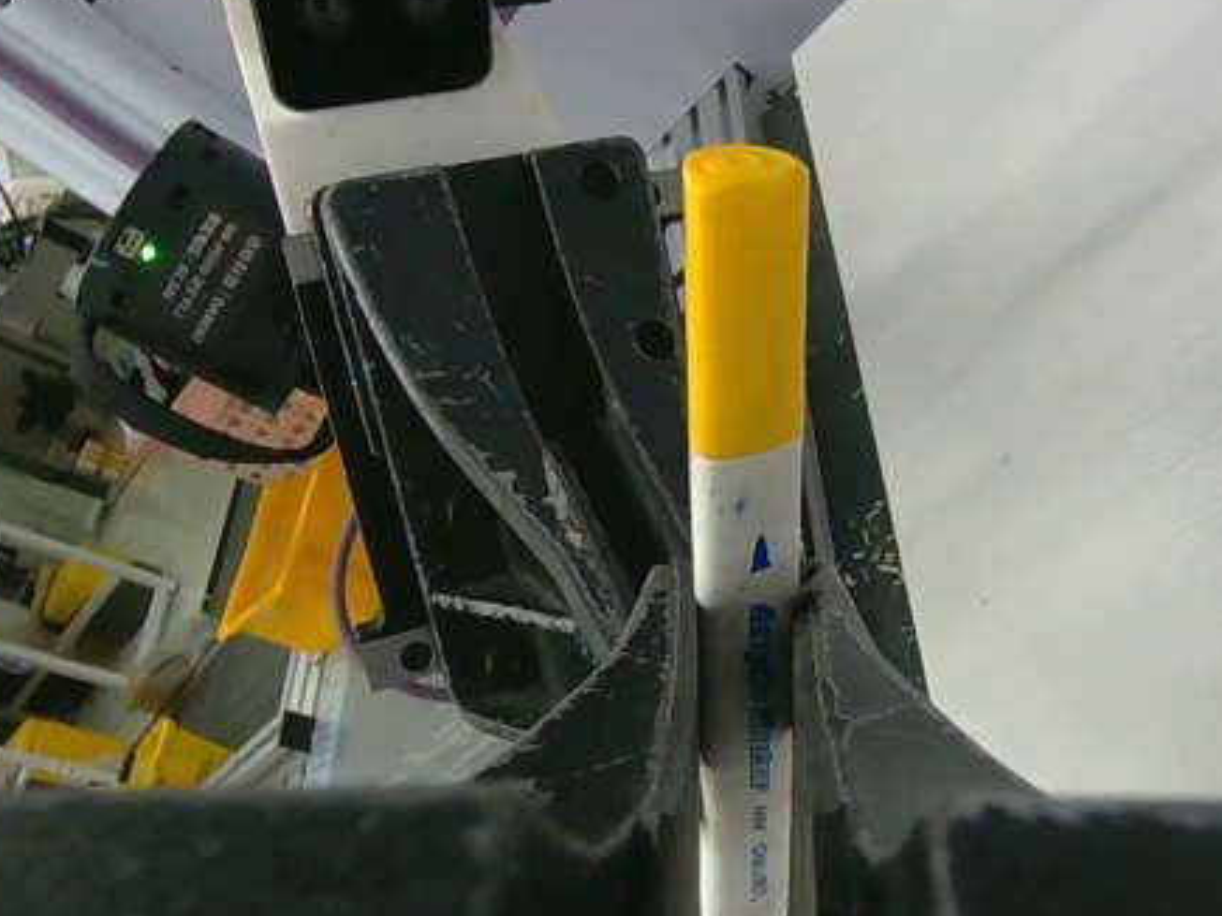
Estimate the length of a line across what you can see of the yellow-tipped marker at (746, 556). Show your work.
True span ~ 1.2 cm
Edge pixels: (692, 556), (799, 556)
Span in the image = 799 - 692 = 107 px
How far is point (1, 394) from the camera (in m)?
4.733
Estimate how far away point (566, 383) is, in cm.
19.3
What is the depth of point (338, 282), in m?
0.192
